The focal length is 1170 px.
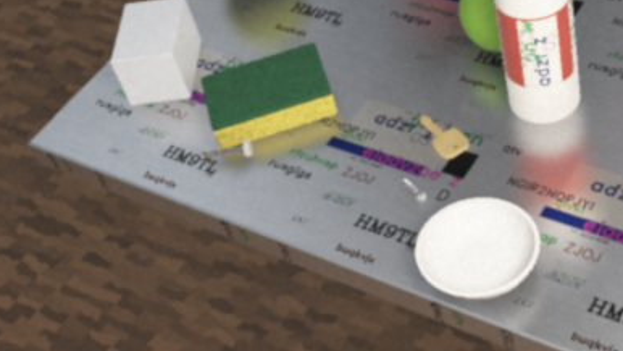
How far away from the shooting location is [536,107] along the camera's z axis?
0.954m

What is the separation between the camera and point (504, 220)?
88.9 centimetres

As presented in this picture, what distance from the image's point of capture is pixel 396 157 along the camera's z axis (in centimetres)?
97.8

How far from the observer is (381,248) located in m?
0.916

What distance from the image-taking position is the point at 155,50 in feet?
3.462

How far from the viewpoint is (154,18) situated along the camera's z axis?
1.088m

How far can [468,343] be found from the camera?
5.923 ft

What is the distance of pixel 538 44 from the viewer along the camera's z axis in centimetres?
90.1

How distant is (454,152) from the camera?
96.1cm
